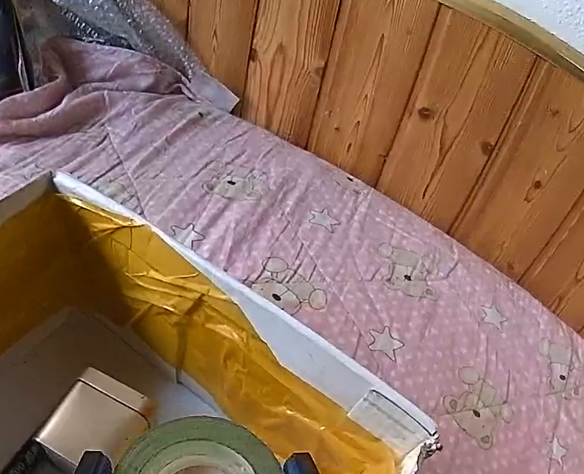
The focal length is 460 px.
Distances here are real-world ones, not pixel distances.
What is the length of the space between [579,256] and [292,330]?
0.355 meters

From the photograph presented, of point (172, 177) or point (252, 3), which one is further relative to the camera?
point (252, 3)

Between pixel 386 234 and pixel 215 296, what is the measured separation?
0.874 feet

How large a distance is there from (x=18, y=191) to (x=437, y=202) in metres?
0.385

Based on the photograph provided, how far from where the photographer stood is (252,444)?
0.115m

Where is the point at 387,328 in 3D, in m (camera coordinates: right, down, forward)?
(0.076, 0.068, 0.347)

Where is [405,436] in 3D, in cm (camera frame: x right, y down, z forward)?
(4.8, 7.5, 16.5)

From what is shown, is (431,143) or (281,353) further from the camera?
(431,143)

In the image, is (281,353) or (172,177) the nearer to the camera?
(281,353)

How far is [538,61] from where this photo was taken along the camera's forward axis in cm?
33.2

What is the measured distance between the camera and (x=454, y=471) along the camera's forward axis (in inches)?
10.69

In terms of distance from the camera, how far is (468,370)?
33.8 cm

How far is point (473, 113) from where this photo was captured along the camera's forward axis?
391mm

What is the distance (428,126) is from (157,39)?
1.048 ft

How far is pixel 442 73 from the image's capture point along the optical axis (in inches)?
15.28

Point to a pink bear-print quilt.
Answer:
(529, 405)

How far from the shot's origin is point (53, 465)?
206 millimetres

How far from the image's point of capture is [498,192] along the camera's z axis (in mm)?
413

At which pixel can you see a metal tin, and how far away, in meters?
[92, 418], 0.195 meters
